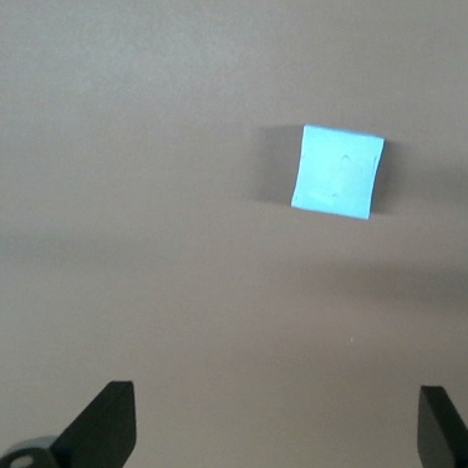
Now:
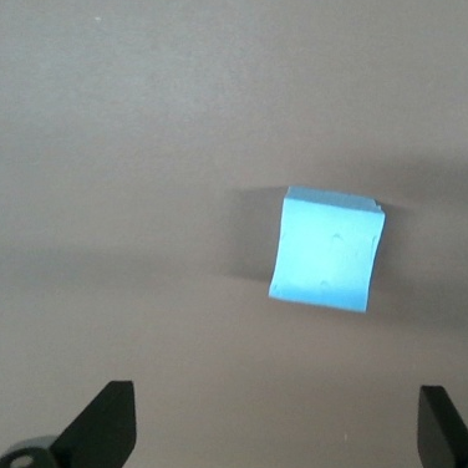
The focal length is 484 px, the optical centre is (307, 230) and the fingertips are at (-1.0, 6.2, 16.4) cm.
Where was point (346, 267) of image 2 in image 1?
[353, 181]
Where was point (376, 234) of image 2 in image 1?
[377, 155]
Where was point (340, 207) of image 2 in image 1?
[348, 133]
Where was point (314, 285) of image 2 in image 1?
[327, 197]
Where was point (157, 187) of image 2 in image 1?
[198, 125]
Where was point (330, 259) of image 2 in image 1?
[340, 175]
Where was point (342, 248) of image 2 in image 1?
[350, 166]
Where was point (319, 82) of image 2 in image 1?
[331, 38]
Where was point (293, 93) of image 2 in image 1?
[310, 47]
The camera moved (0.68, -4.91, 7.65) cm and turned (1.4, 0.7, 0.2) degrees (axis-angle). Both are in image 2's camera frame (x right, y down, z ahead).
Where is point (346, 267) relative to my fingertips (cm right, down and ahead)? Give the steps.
In image 1: (353, 181)
Lens distortion: small
With the camera's turn undone = (353, 181) rotated by (-1.4, -0.7, -0.2) degrees = (347, 193)
Parallax in y = 193 - 267 = -74 px
Pixels from centre = 193 - 230 = -37 px
Depth = (focal length * move down - pixels from centre * move ahead) / parallax = (484 * (-4.91) - (-37) * 7.65) / (-74) = (-2376.44 - (-283.05)) / (-74) = -2093.39 / (-74) = 28.3 cm
Right of the camera = (x - centre x) * depth / focal length = (346 - 307) * 28.3 / 484 = 2.3 cm
Down from the camera = (y - centre y) * depth / focal length = (267 - 230) * 28.3 / 484 = 2.2 cm
From the fingertips = (right, down, depth) - fingertips = (2.3, 2.2, 28.3) - (-1.0, 6.2, 16.4) = (3.3, -4.0, 11.9) cm
Between the fingers? no
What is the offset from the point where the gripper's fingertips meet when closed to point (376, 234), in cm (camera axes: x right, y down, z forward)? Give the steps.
In image 1: (377, 155)
Lens distortion: small
With the camera's turn undone = (377, 155) rotated by (-1.4, -0.7, -0.2) degrees = (371, 167)
Parallax in y = 167 - 234 = -67 px
Pixels from centre = 167 - 230 = -63 px
Depth = (focal length * move down - pixels from centre * move ahead) / parallax = (484 * (-4.91) - (-63) * 7.65) / (-67) = (-2376.44 - (-481.95)) / (-67) = -1894.49 / (-67) = 28.3 cm
Right of the camera = (x - centre x) * depth / focal length = (376 - 307) * 28.3 / 484 = 4.0 cm
Down from the camera = (y - centre y) * depth / focal length = (234 - 230) * 28.3 / 484 = 0.2 cm
From the fingertips = (right, down, depth) - fingertips = (4.0, 0.2, 28.3) - (-1.0, 6.2, 16.4) = (5.0, -6.0, 11.9) cm
Between the fingers? no
